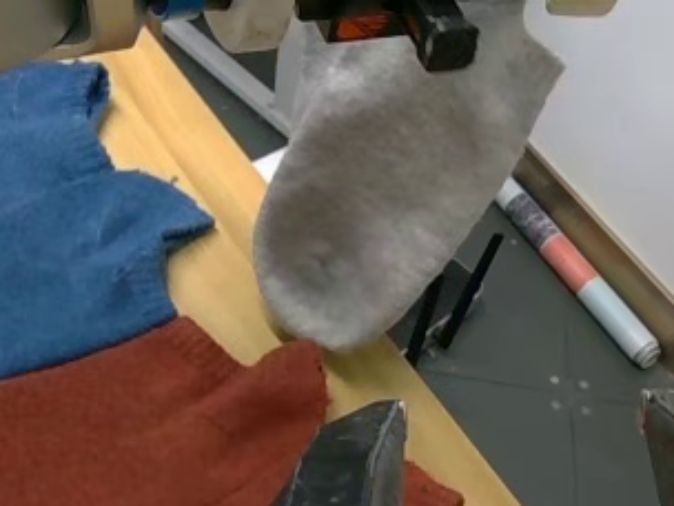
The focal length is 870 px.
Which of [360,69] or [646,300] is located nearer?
[360,69]

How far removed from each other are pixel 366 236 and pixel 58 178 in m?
0.162

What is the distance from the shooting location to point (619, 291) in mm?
1303

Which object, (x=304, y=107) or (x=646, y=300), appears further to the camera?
(x=646, y=300)

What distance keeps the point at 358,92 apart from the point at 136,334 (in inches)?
5.63

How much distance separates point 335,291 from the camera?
0.366 metres

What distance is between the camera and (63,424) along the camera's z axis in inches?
13.33

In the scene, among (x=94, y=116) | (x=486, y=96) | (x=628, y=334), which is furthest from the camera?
(x=628, y=334)

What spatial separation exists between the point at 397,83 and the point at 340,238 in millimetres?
73

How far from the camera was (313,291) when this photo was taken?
0.369 metres

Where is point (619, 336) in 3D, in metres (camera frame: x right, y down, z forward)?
(0.417, 0.121, 1.237)

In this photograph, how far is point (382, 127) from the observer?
0.326m

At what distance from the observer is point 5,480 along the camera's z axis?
0.316m

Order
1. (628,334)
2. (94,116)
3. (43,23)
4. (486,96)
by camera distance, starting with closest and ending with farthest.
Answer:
1. (43,23)
2. (486,96)
3. (94,116)
4. (628,334)

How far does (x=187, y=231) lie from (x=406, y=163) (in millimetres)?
130

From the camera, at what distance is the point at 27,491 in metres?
0.316

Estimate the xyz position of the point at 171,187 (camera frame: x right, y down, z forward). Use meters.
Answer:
(-0.077, -0.030, 0.430)

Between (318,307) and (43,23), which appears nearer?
(43,23)

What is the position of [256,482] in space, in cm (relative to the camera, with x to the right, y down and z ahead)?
(-3.1, 8.9, 33.9)

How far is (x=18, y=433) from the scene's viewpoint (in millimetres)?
332

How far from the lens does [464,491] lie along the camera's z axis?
35.1 cm

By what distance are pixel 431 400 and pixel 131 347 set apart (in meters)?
0.128

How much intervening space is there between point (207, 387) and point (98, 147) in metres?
0.146
